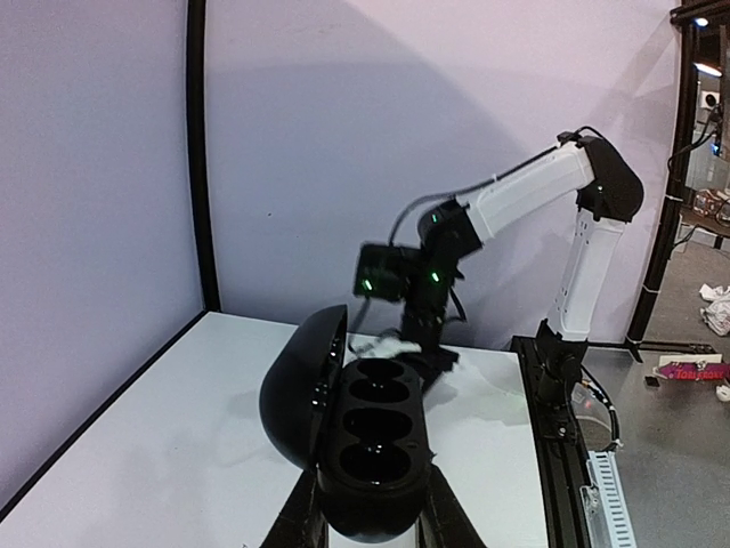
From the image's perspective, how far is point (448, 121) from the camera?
676 mm

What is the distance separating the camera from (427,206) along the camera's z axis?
2.457 feet

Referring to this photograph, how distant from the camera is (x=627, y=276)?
70.2cm

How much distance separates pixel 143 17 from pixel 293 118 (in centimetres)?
36.9

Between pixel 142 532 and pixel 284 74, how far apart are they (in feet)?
2.641

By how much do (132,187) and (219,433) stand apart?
1.523 ft

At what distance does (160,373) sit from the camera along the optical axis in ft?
2.209

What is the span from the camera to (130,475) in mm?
447

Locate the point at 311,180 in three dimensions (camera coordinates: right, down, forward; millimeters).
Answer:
(-90, -192, 778)

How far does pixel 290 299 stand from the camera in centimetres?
90.2

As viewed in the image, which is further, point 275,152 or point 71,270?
point 275,152

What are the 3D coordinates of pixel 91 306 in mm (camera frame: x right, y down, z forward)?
(-457, 53, 569)

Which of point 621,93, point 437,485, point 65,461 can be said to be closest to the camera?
point 437,485

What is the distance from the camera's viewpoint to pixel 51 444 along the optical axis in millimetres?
466

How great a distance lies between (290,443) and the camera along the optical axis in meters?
0.076

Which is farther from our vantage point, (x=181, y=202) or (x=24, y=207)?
(x=181, y=202)

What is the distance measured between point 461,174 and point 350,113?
0.791 feet
